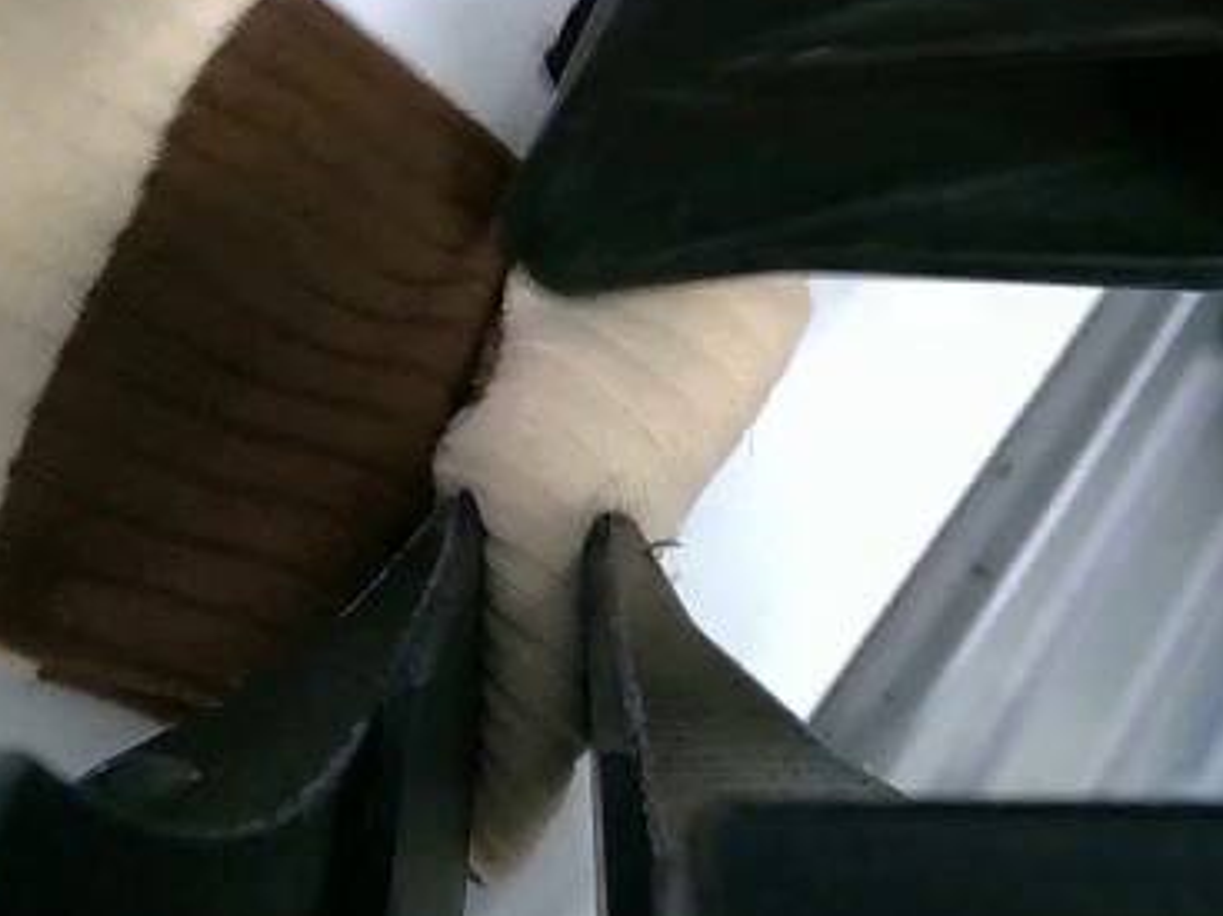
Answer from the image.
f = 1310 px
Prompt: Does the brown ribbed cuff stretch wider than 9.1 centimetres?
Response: No

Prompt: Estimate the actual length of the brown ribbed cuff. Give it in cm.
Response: I'd put the brown ribbed cuff at 7.8 centimetres.

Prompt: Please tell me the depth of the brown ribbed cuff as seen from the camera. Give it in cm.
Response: 13.7 centimetres or so.

